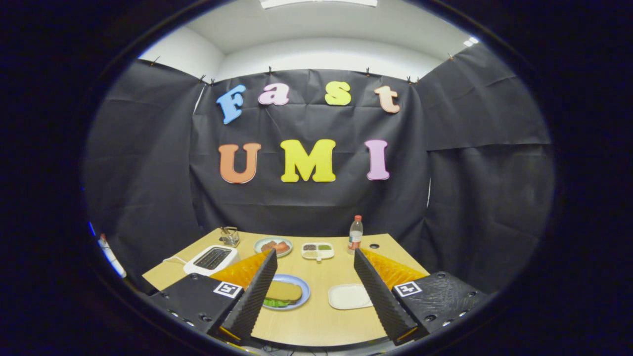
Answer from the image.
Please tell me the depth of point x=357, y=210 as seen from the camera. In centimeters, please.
106.5 cm
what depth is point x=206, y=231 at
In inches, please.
37.1 in
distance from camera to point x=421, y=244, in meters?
0.957 m
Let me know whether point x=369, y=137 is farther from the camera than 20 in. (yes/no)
yes
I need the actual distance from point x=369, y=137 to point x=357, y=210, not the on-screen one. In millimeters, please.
583 mm
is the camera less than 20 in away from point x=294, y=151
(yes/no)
no
